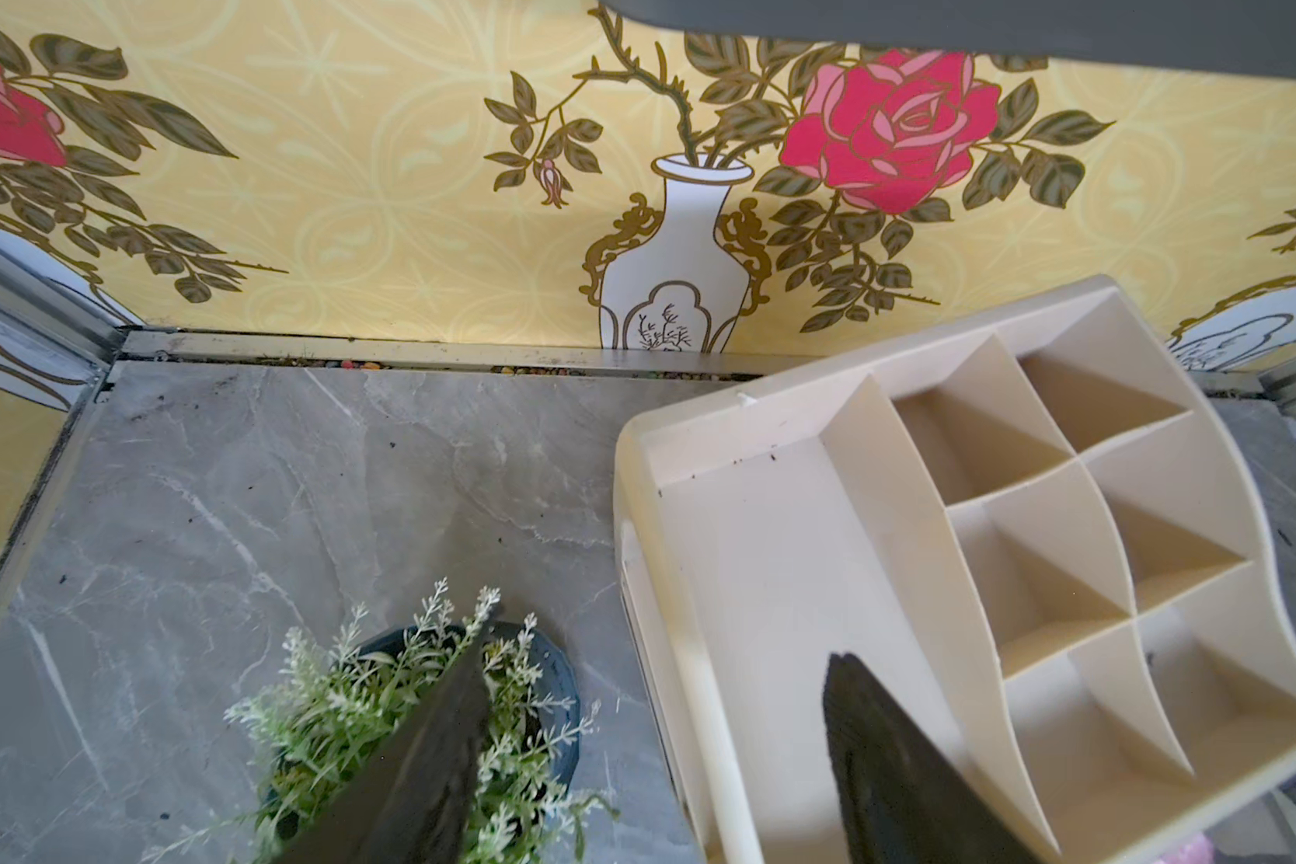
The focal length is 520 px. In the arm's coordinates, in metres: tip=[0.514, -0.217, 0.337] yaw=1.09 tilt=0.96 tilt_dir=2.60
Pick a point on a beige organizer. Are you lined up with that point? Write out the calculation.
Beige organizer: pixel (973, 503)
Spot straight below the gripper: (610, 681)
Gap right in the picture ≈ 0.107 m
Gap up in the picture ≈ 0.047 m
Picture right, in the arm's axes = (cos(yaw), sin(yaw)) = (cos(1.09), sin(1.09)) = (0.462, 0.887)
Picture up, in the arm's axes = (-sin(yaw), cos(yaw)) = (-0.887, 0.462)
Move = gap right × picture right + gap up × picture up = 0.107 × (0.462, 0.887) + 0.047 × (-0.887, 0.462) = (0.008, 0.117) m
Goal = tip + move = (0.514, -0.217) + (0.008, 0.117) = (0.522, -0.100) m
Length of the move = √(0.008² + 0.117²) = 0.117 m
Lined up (within 0.02 m)? 0.117 ≥ 0.02, so no
